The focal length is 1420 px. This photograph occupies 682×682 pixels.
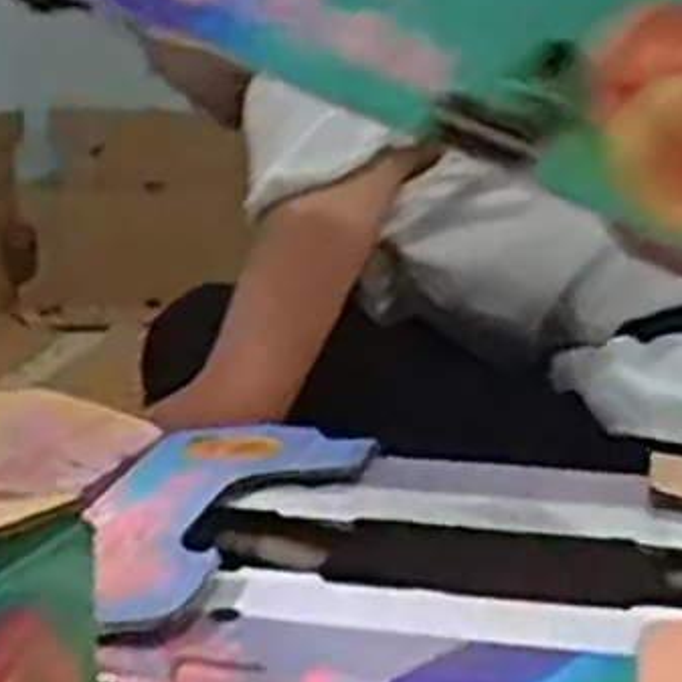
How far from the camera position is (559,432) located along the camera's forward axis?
1.090m

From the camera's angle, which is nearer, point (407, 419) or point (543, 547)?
point (543, 547)

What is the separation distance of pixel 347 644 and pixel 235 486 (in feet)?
0.544

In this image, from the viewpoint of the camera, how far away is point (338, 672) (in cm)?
56.7

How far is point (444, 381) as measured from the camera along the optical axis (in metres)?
1.104

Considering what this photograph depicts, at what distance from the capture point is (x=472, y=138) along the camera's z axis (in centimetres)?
49.5

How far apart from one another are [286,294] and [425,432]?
224mm

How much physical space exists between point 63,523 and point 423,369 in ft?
2.184

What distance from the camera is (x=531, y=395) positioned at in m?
1.083

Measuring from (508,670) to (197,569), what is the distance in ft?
0.456

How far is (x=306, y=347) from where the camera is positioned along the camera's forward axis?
975mm

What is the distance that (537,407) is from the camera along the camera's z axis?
108.4cm

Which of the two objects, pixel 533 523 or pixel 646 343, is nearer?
pixel 533 523

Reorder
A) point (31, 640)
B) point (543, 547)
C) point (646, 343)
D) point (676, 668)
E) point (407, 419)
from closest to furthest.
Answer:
point (31, 640), point (676, 668), point (543, 547), point (646, 343), point (407, 419)

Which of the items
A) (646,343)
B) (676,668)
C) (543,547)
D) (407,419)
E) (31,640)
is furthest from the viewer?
(407,419)

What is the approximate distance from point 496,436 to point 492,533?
42.0cm

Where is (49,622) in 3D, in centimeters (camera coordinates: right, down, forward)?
(-9.0, 8.7, 45.1)

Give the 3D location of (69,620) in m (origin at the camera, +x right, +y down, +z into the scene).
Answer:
(-0.086, 0.089, 0.462)

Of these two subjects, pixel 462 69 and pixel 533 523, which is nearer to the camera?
pixel 462 69

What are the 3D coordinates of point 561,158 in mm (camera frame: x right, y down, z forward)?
(78, -65, 500)

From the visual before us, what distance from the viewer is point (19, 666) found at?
43.6cm

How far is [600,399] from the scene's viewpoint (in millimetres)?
946

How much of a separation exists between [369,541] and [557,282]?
360mm
